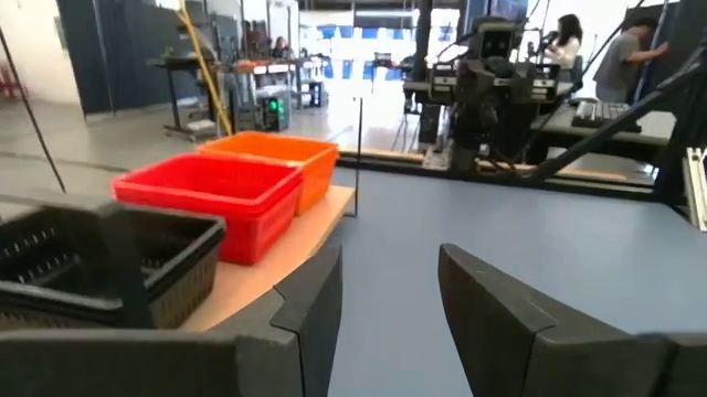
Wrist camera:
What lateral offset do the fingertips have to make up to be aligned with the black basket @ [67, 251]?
I'd say 25.3 centimeters left.

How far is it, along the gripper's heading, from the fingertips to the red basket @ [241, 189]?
Approx. 30.5 centimeters.

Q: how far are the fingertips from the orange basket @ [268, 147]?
Around 43.1 centimeters, I'd say.

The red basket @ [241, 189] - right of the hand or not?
No.

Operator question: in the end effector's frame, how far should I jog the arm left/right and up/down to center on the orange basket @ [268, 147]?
Move 13.6 centimeters left and 4.4 centimeters down.

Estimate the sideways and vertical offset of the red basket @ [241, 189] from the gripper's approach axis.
Move 14.7 centimeters left and 7.4 centimeters down.

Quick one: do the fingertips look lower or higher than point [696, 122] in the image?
In the image, the fingertips appear lower than point [696, 122].

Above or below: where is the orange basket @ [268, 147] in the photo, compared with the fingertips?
In the photo, the orange basket @ [268, 147] is above the fingertips.

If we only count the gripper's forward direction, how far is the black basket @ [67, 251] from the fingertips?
The black basket @ [67, 251] is 16.8 centimeters ahead.

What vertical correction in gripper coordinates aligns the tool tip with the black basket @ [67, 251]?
Move 8.5 centimeters down.

